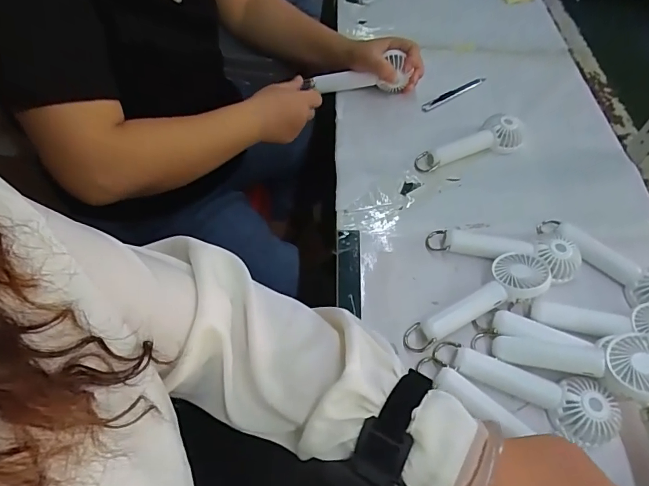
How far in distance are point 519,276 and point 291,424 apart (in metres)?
0.269

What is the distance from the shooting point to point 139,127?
0.440 meters

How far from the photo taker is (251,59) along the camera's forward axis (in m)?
1.128

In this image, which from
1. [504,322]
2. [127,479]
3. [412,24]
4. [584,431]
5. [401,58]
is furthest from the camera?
[412,24]

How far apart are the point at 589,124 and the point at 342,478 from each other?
23.88 inches

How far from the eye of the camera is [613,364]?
35.7cm

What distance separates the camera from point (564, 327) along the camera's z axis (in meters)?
0.426

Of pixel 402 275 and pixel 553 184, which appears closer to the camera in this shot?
pixel 402 275

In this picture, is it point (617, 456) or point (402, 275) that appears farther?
point (402, 275)

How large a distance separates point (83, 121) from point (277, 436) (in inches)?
13.16

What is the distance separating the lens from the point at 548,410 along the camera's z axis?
0.379 meters

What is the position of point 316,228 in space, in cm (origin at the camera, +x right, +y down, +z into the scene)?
(-1.8, -3.6, 108.7)

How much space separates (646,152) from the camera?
55.1 cm

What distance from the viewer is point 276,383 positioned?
12.46 inches

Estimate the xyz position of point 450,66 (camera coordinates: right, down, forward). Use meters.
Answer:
(0.206, -0.287, 0.690)

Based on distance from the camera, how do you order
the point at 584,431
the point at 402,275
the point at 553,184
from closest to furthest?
the point at 584,431 → the point at 402,275 → the point at 553,184

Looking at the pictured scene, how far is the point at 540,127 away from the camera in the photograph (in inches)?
24.17

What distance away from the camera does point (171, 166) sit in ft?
1.575

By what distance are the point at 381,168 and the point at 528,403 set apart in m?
0.321

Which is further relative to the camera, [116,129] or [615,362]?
[116,129]

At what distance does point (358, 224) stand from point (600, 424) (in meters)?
0.302

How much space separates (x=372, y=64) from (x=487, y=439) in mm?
504

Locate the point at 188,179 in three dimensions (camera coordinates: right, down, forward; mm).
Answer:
(-154, -73, 504)
